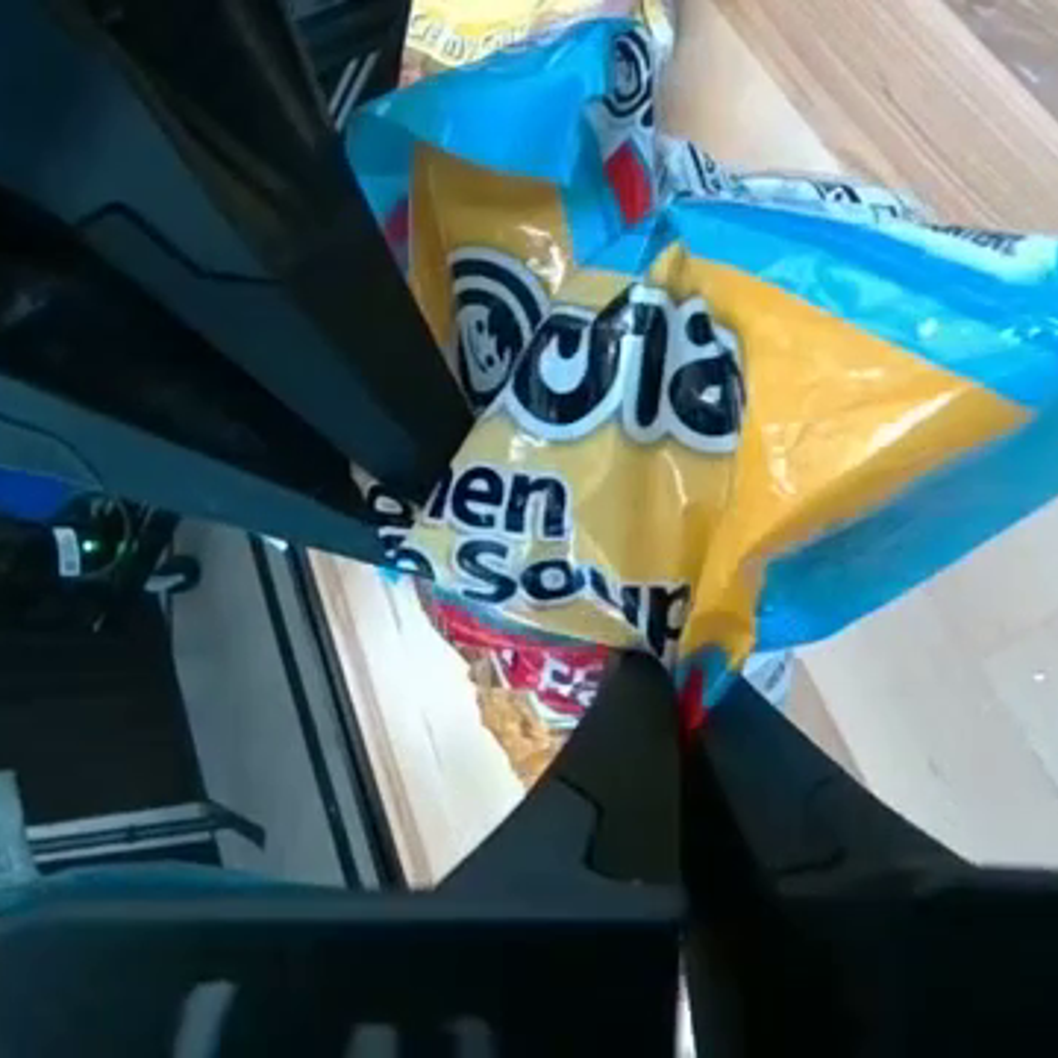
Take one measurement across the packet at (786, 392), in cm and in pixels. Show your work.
Physical size ≈ 5.4 cm
Endpoints: (679, 677), (865, 185)
Apparent size = √((865 − 679)² + (677 − 185)²) = 526 px
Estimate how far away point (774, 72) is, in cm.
28.2
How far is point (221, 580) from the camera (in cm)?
250.7
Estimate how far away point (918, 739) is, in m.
0.241
